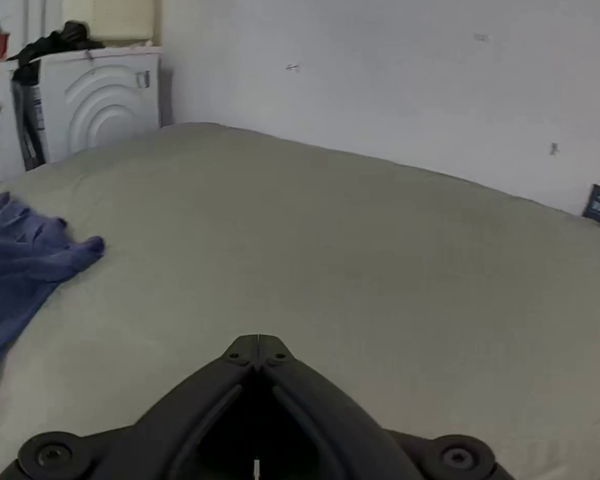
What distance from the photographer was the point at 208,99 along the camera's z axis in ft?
3.743

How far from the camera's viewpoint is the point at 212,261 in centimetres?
39.6

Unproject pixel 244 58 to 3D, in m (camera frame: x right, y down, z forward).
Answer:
(-0.202, -0.711, 0.992)

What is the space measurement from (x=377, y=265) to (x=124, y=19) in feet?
4.325

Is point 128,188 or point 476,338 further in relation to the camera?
point 128,188

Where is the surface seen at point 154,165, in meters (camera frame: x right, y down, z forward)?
(-0.387, -0.194, 0.699)

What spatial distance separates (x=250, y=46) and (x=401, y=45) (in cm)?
57.4

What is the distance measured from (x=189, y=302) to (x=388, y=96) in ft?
2.912

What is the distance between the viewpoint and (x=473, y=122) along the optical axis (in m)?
0.807

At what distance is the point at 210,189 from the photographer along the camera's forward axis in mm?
597

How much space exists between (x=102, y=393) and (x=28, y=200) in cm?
55.9

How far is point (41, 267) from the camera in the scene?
298mm

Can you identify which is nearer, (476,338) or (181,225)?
(476,338)

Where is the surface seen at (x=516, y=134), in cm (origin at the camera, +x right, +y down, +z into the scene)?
(72.2, -31.6, 76.0)

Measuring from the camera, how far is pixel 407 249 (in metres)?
0.469

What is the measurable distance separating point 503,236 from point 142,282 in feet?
2.193

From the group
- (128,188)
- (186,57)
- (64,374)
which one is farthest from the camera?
(186,57)

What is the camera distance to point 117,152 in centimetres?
76.7

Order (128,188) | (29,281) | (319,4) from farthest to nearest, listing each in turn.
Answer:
(319,4)
(128,188)
(29,281)

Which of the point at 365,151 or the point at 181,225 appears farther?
the point at 365,151

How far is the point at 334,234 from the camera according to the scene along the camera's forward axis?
0.491 metres

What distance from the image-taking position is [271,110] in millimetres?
1061

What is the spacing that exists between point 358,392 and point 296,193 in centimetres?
44.3
